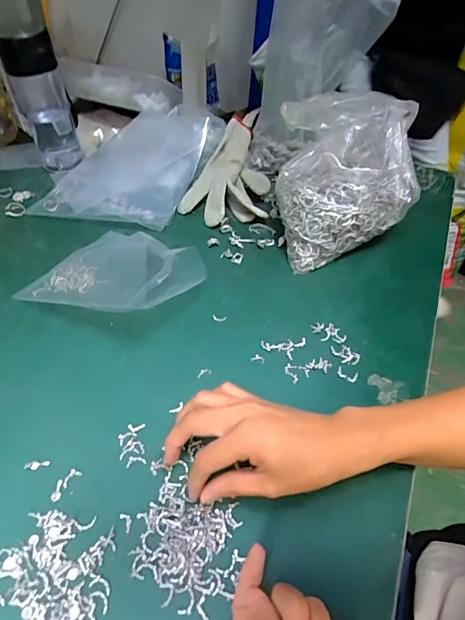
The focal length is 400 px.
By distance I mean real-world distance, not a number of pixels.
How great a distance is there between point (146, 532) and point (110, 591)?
40mm

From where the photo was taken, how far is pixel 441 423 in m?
0.308

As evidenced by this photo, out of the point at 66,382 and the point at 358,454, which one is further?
the point at 66,382

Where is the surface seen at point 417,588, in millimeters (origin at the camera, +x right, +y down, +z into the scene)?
(162, 244, 350)

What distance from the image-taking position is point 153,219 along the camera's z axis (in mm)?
534

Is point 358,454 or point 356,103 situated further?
point 356,103

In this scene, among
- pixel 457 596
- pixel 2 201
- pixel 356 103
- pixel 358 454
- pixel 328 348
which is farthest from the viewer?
pixel 2 201

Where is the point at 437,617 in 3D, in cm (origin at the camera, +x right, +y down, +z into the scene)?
(16.1, 24.2, 31.4)

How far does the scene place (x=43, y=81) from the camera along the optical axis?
0.544 meters

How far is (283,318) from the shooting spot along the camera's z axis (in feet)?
1.432

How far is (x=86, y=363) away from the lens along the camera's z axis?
1.285 feet

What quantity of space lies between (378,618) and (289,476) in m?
0.110

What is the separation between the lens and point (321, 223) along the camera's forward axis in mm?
470

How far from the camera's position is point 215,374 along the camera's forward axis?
38.6 centimetres

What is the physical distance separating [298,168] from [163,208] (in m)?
0.187

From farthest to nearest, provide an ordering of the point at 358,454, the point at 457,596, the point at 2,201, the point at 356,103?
1. the point at 2,201
2. the point at 356,103
3. the point at 457,596
4. the point at 358,454

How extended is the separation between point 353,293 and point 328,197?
11.5 cm

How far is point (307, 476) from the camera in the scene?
0.874 ft

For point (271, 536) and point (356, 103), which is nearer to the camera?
point (271, 536)

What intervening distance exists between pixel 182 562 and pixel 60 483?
113mm

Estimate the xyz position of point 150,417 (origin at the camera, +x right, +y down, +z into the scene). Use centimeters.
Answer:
(-7.3, 9.5, 35.4)

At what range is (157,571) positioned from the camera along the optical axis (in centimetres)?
27.7

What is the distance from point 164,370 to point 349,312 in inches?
8.30
